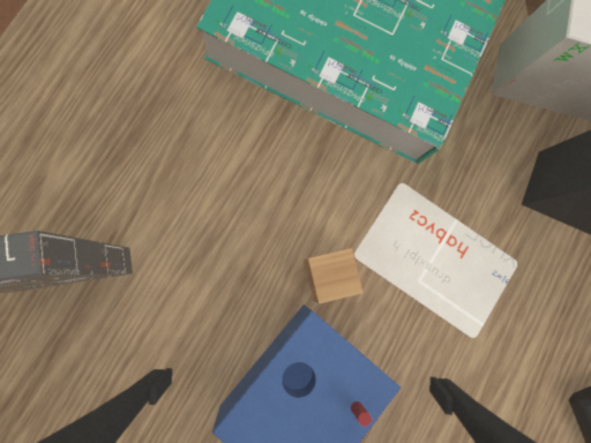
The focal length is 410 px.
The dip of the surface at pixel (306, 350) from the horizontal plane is 0°.
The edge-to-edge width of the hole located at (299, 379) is 1.6 centimeters.
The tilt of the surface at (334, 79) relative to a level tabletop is 0°.
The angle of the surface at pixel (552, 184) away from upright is 0°.
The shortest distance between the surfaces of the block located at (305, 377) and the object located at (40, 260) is 8.3 centimeters.
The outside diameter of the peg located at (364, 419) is 0.6 centimeters.
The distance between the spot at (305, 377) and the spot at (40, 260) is 13.0 centimeters.
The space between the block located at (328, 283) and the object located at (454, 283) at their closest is 0.6 centimeters.
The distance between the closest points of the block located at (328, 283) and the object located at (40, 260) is 9.5 centimeters.
